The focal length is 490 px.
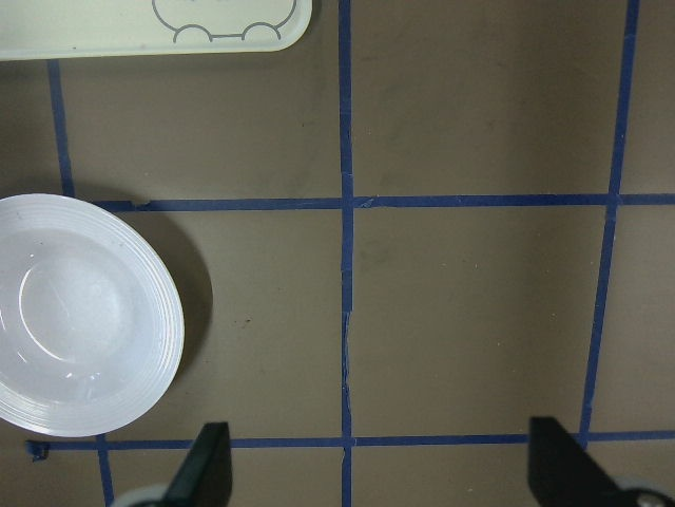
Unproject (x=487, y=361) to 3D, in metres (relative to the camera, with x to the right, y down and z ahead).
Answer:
(0.143, 0.104, 0.473)

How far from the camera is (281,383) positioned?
0.476 m

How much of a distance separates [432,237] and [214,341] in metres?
0.227

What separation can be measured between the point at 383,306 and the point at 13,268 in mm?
333

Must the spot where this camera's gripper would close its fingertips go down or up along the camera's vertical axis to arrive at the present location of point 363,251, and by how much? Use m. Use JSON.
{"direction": "up", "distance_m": 0.059}

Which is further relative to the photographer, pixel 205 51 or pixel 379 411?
pixel 379 411

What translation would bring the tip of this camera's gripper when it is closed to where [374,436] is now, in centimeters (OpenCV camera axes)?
(2.3, 12.5, 33.0)

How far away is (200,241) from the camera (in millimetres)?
443

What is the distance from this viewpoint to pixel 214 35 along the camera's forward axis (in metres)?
0.401

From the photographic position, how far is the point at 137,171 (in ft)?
1.405

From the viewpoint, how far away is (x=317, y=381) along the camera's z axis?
47.6 centimetres

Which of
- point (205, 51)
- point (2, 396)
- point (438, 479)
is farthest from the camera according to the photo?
point (438, 479)

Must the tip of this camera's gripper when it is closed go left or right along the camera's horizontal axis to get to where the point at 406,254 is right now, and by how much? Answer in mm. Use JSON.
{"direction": "right", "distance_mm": 49}

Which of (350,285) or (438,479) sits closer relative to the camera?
(350,285)

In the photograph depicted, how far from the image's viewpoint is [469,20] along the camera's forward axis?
0.402 m

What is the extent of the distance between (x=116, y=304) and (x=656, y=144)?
1.649ft

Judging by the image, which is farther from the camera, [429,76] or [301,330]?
[301,330]

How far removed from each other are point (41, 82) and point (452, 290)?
0.400m

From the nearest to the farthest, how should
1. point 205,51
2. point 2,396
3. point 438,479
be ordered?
point 205,51
point 2,396
point 438,479

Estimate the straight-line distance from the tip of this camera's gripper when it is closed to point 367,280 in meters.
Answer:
0.295

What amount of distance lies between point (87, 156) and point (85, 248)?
3.14 inches

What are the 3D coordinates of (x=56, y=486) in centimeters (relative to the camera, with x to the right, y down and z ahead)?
(-29.1, 23.9, 50.1)

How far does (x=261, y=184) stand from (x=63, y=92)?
0.593 ft

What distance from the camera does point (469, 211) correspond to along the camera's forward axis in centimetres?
43.9

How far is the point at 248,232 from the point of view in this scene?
44.2 cm

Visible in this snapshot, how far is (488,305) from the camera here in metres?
0.460

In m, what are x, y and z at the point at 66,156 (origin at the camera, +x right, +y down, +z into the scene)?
(-0.237, -0.084, 0.425)
